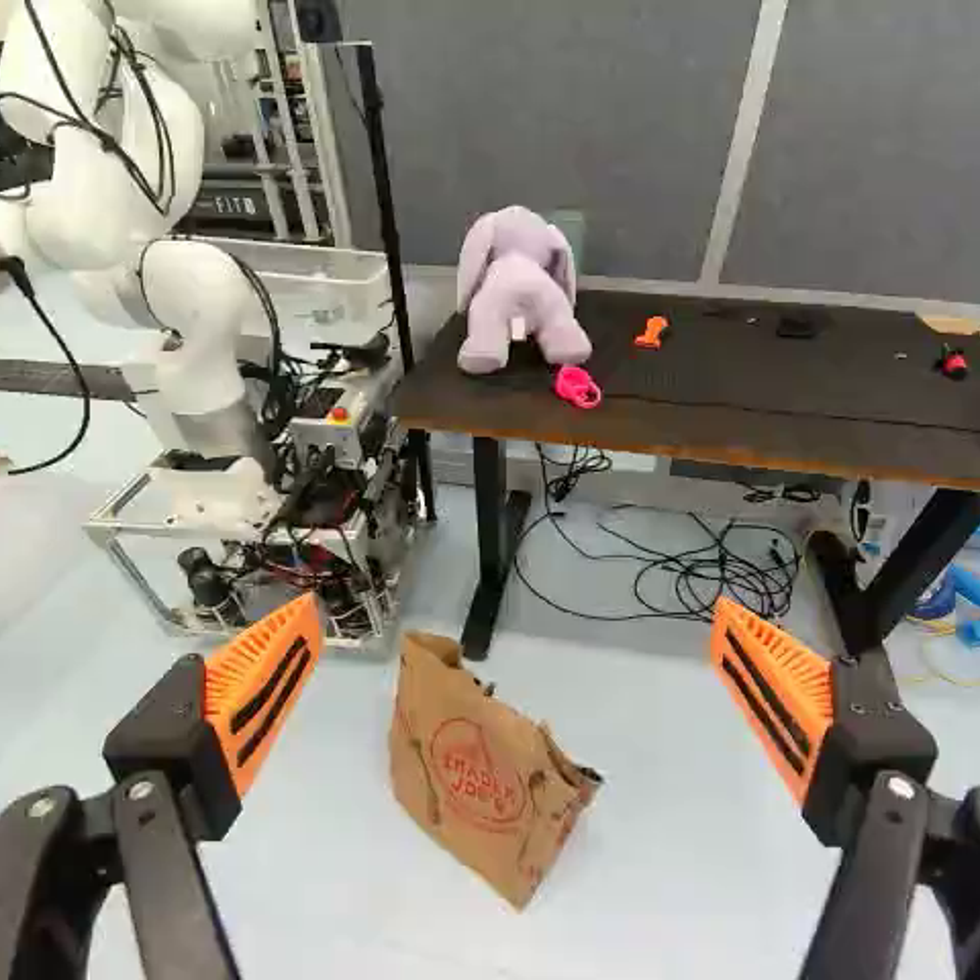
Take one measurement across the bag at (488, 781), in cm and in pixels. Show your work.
True size ≈ 34.5 cm
Edges: (394, 693), (560, 848)
Size in pixels = √((560 - 394)² + (848 - 693)²) = 227 px
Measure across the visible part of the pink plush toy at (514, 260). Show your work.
True size ≈ 21.8 cm
Edges: (509, 206), (523, 340)
Size in pixels = √((523 - 509)² + (340 - 206)²) = 135 px
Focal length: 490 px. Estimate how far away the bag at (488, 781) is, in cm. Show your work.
Depth = focal length · true size / size in pixels = 490 · 34.5 / 227 = 74.5 cm
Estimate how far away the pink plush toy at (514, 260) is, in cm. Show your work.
Depth = focal length · true size / size in pixels = 490 · 21.8 / 135 = 79.1 cm
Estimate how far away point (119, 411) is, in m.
1.92
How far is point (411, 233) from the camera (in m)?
1.13
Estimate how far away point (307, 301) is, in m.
0.88
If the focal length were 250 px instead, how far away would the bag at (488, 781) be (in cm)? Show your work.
Depth = focal length · true size / size in pixels = 250 · 34.5 / 227 = 38.0 cm
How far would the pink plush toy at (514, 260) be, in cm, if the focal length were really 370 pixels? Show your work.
Depth = focal length · true size / size in pixels = 370 · 21.8 / 135 = 59.7 cm
